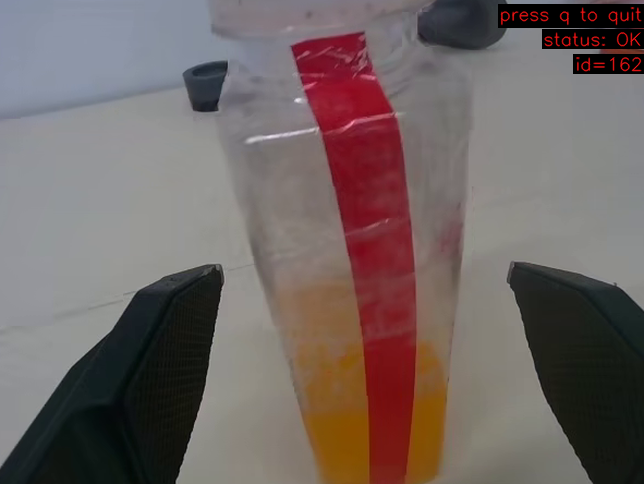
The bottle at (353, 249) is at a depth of 8.1 cm.
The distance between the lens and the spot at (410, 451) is 12.6 cm.
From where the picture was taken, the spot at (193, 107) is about 48.5 cm away.
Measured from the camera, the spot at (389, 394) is 11.0 cm away.
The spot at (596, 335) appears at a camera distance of 7.0 cm.
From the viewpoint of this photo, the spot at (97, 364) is 6.3 cm away.
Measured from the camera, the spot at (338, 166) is 7.4 cm away.
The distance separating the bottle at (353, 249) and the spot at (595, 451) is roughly 5.3 cm.
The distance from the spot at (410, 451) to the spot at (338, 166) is 9.3 cm.
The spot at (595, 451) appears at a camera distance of 7.1 cm.
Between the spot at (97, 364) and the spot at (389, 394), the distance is 7.1 cm.
